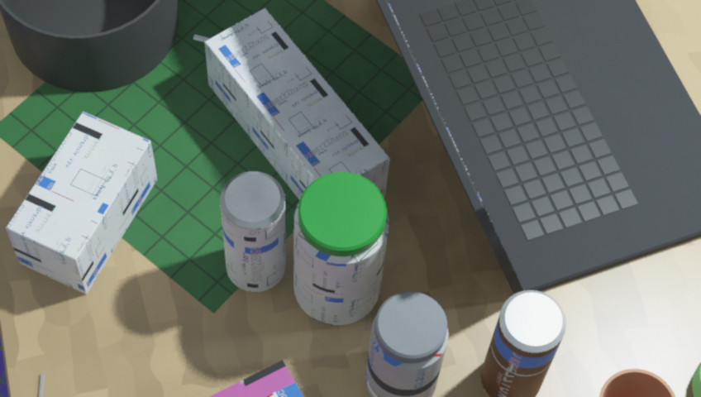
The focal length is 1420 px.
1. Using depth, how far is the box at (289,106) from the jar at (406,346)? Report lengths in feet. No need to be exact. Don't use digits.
One foot
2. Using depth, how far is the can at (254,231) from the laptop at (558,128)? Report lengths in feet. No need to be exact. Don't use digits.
One foot
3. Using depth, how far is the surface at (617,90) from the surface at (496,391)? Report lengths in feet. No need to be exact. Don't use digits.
One foot
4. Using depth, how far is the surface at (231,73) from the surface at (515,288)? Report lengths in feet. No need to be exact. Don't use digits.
One foot
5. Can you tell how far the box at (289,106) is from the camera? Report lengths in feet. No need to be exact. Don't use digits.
Four feet
